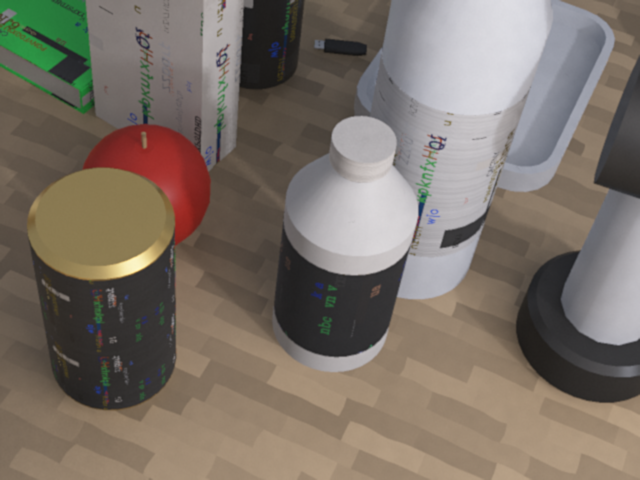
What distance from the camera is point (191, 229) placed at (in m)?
0.603

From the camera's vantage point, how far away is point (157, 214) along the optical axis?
48.6 cm

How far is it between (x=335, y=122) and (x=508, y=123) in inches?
7.95

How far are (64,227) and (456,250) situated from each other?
0.735 feet

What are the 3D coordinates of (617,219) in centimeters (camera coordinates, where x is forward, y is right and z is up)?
(51.5, 14.4, 1.0)

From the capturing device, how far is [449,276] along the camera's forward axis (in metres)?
0.614

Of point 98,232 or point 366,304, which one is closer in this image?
point 98,232

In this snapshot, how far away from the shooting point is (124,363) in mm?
521

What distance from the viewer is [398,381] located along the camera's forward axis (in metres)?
0.586

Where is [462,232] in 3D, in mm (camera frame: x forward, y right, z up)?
(582, 78, 4)

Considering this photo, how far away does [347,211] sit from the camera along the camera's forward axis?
500 mm

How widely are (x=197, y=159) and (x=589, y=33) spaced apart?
343 millimetres

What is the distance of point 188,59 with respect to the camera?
23.44 inches

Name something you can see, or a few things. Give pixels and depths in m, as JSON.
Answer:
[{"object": "plug", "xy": [341, 47], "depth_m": 0.747}, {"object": "can", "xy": [106, 285], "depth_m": 0.469}]

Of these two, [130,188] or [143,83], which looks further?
[143,83]

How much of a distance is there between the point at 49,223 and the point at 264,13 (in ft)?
0.802

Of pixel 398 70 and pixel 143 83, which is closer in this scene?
pixel 398 70

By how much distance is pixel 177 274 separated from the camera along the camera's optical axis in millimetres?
617
